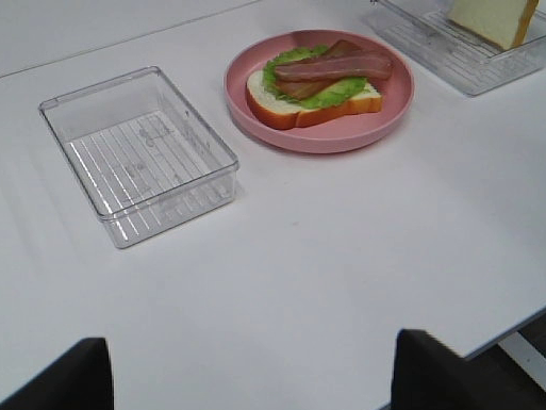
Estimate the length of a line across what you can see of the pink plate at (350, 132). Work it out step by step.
Actual size ≈ 20.5 cm
Edges: (226, 91), (412, 91)
Size in the image = 412 - 226 = 186 px
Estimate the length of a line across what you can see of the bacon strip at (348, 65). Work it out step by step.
Actual size ≈ 13.2 cm
Edges: (274, 67), (390, 64)
Size in the image = √((390 - 274)² + (67 - 64)²) = 116 px
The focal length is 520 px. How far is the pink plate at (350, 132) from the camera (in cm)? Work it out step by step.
Depth = focal length × actual size / size in the image = 520 × 20.5 / 186 = 57.3 cm
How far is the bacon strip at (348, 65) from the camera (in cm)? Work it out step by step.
Depth = focal length × actual size / size in the image = 520 × 13.2 / 116 = 59.2 cm
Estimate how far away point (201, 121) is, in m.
0.514
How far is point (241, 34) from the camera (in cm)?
71.3
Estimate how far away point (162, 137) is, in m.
0.572
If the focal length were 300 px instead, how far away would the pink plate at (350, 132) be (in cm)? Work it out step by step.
Depth = focal length × actual size / size in the image = 300 × 20.5 / 186 = 33.1 cm
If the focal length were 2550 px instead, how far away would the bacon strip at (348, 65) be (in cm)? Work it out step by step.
Depth = focal length × actual size / size in the image = 2550 × 13.2 / 116 = 290.2 cm
